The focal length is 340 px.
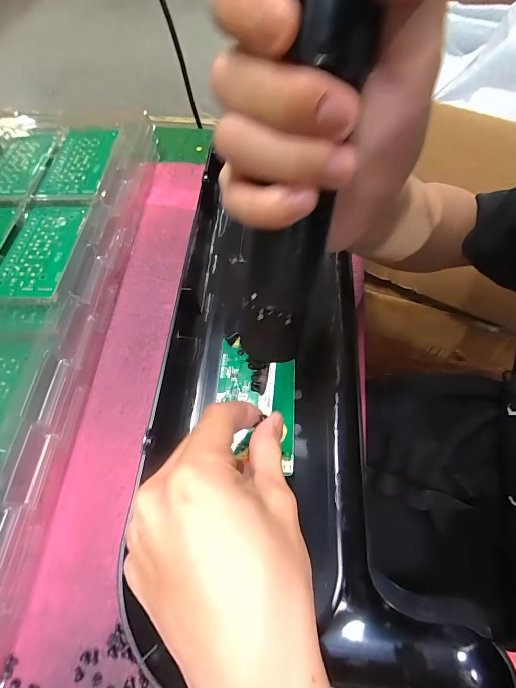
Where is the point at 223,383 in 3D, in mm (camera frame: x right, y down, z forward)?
(-27, 31, 272)

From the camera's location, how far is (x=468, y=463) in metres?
0.369

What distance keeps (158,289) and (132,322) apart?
0.040m

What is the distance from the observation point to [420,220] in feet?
0.741

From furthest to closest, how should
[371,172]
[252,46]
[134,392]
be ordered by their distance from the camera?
[134,392], [371,172], [252,46]

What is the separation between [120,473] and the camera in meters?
0.250

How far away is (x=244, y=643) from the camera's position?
12.3cm

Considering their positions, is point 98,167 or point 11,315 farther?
point 98,167

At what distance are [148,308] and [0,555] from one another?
20.3 cm

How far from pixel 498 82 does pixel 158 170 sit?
0.450 metres

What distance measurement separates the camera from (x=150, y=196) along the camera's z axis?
38.4 centimetres

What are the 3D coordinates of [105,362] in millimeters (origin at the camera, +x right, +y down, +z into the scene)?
(-130, 16, 292)

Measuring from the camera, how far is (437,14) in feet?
0.343

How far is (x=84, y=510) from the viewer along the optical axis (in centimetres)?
24.1

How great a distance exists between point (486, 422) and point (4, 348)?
0.481 metres

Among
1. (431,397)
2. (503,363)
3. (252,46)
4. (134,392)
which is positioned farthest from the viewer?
(503,363)

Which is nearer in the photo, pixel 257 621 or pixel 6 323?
pixel 257 621

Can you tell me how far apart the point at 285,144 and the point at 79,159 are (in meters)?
0.334

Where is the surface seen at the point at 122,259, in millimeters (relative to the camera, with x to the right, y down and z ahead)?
(-135, -84, 342)

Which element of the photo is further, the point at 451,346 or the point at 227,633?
the point at 451,346

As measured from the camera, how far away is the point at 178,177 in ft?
1.294

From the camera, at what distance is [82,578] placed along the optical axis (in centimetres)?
22.2

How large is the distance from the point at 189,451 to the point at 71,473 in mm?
156
